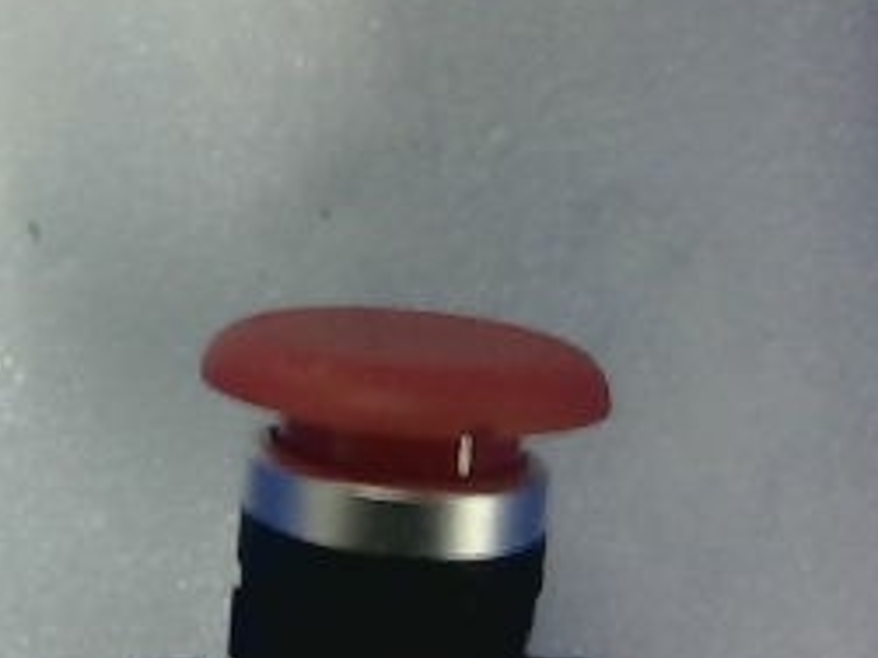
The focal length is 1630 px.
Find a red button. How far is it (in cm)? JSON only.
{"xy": [400, 397], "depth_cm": 14.4}
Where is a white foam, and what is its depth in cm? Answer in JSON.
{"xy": [71, 40], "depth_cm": 22.8}
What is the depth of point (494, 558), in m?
0.141
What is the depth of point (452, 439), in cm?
14.5
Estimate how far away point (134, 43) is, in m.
0.228
